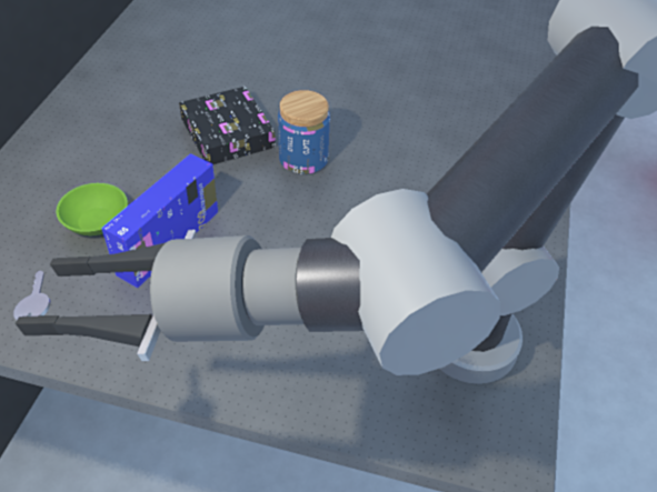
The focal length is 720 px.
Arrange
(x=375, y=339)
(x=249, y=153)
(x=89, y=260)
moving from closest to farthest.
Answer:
(x=375, y=339) < (x=89, y=260) < (x=249, y=153)

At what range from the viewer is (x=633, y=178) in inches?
97.54

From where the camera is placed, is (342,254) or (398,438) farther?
(398,438)

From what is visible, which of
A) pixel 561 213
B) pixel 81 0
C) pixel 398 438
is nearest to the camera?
pixel 561 213

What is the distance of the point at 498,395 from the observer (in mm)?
831

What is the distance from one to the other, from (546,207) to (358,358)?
307 millimetres

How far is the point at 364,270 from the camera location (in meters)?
0.460

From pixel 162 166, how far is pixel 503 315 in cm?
56.0

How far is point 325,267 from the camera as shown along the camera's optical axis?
1.541ft

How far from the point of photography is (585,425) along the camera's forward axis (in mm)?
1834

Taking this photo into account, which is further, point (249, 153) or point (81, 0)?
point (81, 0)

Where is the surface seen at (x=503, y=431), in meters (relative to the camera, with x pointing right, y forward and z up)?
(0.195, 0.801, -0.207)

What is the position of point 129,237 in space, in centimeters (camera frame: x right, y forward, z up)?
(-23.6, 85.6, 1.1)

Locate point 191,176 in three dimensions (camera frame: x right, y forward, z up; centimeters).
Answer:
(-17.6, 92.9, 9.0)

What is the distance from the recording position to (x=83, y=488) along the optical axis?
1.684 m

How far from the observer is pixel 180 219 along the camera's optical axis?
0.936 m

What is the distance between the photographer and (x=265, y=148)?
110.2 centimetres

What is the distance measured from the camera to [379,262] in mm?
452

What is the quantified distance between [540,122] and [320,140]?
0.550 meters

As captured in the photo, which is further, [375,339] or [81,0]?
[81,0]

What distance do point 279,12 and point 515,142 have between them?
0.977 m

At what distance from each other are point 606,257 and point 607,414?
564 mm

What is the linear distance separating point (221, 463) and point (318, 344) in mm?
985
